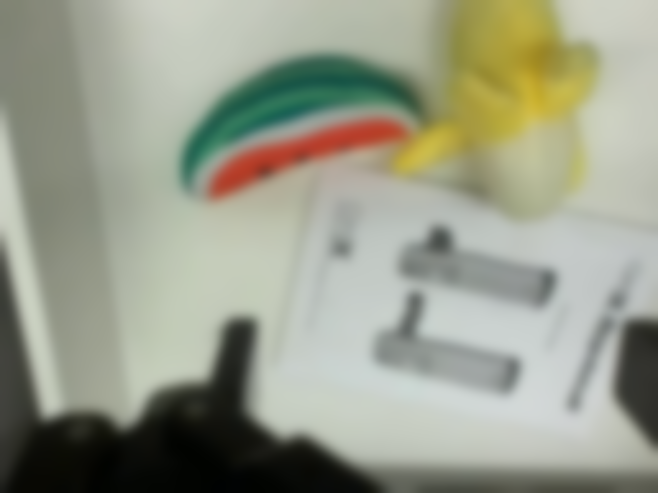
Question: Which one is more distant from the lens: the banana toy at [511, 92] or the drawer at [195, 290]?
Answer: The drawer

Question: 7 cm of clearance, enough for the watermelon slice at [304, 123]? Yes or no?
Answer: Yes

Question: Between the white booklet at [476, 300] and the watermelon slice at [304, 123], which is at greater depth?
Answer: The white booklet

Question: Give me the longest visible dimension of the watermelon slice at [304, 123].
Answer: 12.1 cm

